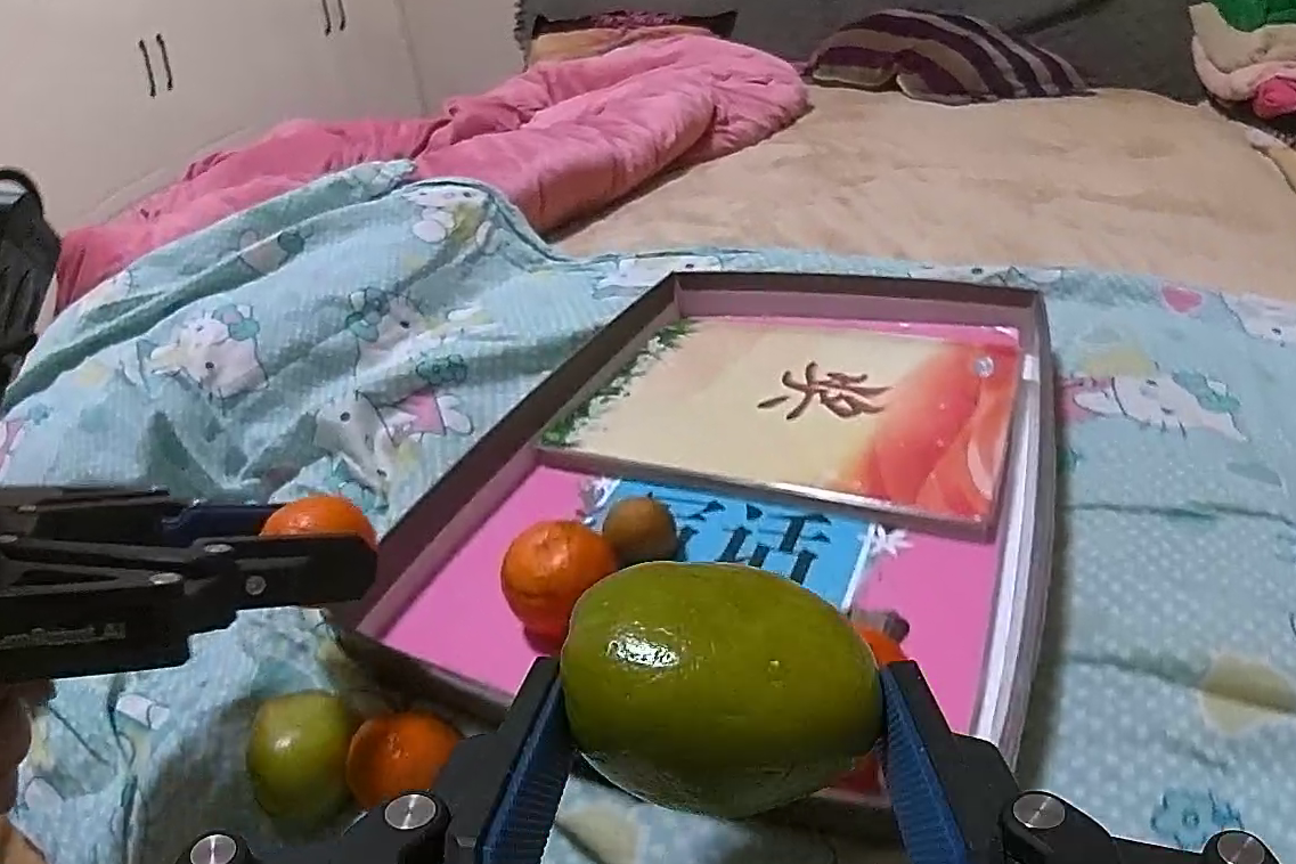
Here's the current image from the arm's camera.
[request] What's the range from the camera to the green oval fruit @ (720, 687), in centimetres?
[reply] 10.0
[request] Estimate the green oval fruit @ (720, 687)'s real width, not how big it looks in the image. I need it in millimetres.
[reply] 51
